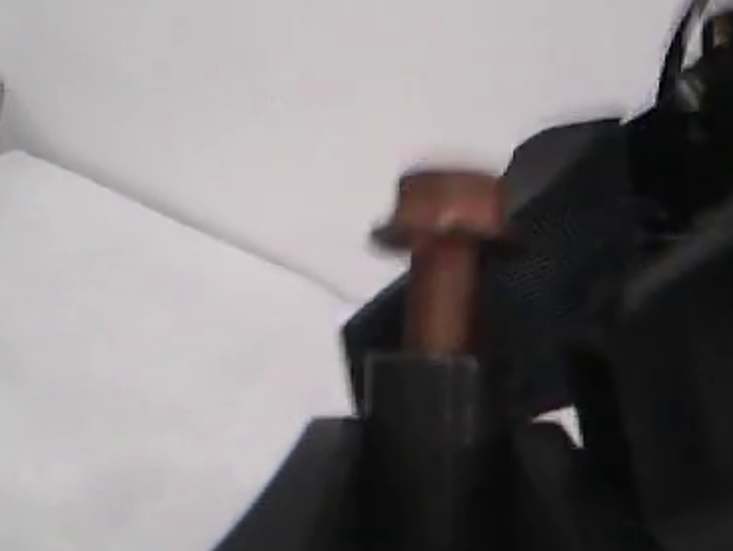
distance camera to the copper-coloured hex-head bolt located at [440, 216]: 11 cm
the surface at [526, 0] camera depth: 66 cm
the copper-coloured hex-head bolt located at [440, 216] to the dark cylindrical sleeve located at [422, 410] dist: 2 cm
